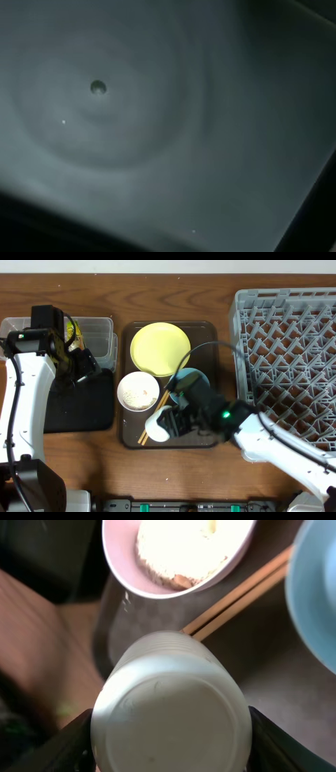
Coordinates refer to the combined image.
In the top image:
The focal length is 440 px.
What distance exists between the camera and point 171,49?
0.227 metres

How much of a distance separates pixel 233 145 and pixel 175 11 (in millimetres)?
73

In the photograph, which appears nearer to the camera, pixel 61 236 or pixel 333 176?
pixel 333 176

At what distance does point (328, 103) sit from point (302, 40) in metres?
0.036

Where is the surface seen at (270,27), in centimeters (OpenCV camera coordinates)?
(5.1, -4.9, 21.8)

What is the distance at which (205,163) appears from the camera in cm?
24.0

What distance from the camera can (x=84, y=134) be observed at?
244 mm

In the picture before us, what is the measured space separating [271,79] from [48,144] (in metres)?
0.120

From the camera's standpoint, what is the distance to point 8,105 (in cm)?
24.4

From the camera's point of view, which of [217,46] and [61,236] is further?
[61,236]

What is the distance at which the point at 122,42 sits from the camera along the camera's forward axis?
0.754 feet

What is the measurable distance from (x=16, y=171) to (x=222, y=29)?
130 mm

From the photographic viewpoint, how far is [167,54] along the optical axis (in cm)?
22.8

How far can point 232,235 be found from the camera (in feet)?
0.814

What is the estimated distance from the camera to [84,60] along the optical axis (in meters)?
0.234

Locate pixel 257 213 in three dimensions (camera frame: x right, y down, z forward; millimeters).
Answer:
(50, 49, 243)

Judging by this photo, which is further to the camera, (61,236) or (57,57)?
(61,236)

